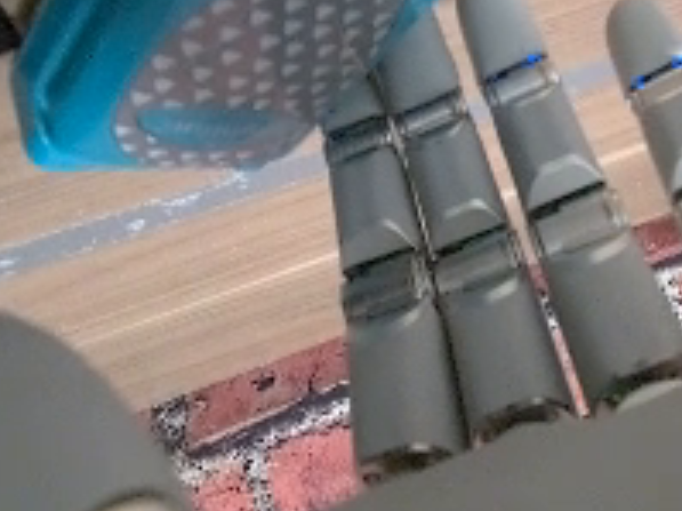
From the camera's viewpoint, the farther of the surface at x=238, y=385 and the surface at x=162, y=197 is the surface at x=238, y=385.
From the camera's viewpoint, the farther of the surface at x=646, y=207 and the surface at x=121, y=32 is the surface at x=646, y=207.
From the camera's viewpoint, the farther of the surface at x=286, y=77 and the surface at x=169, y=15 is the surface at x=286, y=77.
